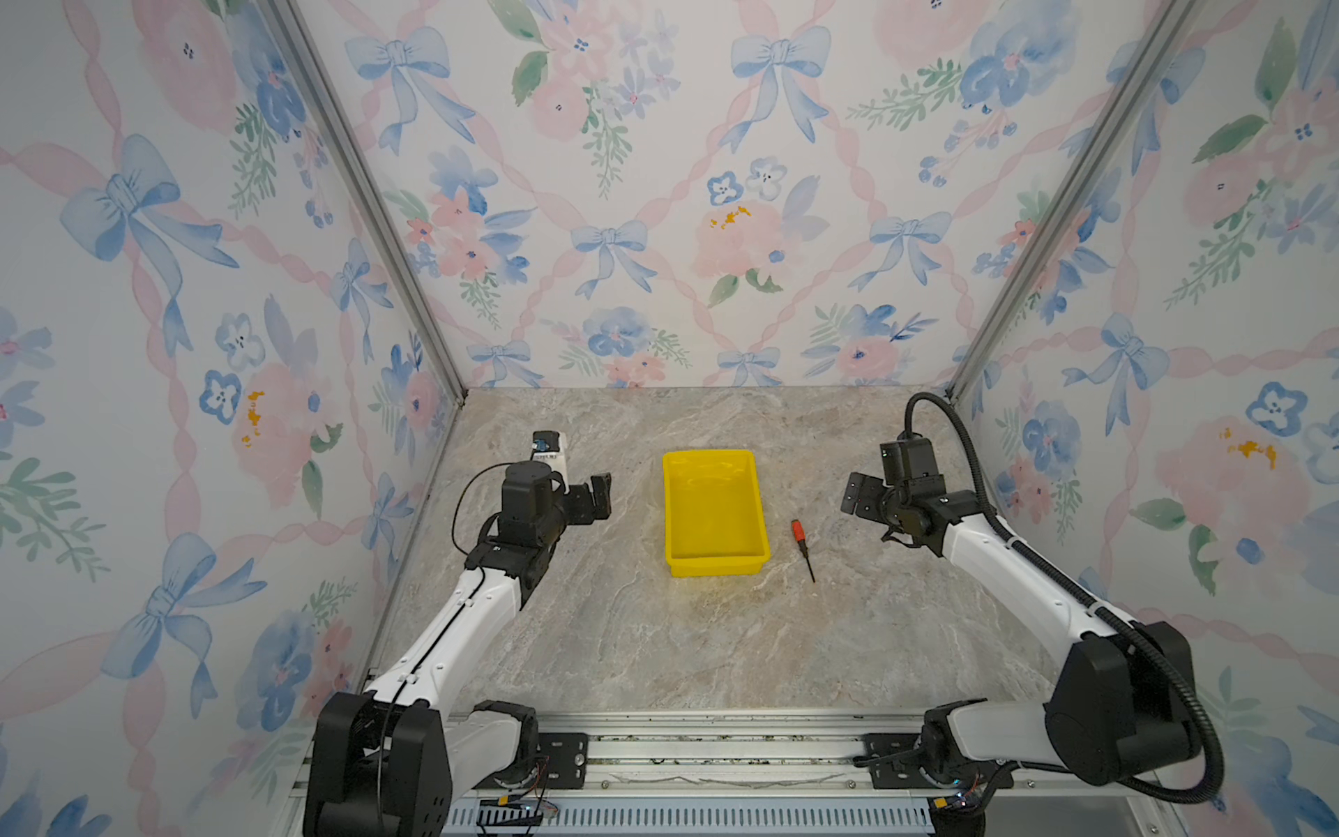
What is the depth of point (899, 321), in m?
1.112
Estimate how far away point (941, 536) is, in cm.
60.1
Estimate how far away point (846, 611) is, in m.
0.903
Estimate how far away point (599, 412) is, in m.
1.190
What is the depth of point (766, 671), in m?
0.839
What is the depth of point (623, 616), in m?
0.895
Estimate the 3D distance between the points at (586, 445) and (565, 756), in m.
0.587
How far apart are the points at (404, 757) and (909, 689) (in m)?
0.727
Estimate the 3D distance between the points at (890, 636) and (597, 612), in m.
0.498
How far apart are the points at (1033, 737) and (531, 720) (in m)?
0.575
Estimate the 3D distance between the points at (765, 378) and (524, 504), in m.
0.762
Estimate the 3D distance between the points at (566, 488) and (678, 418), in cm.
47.1
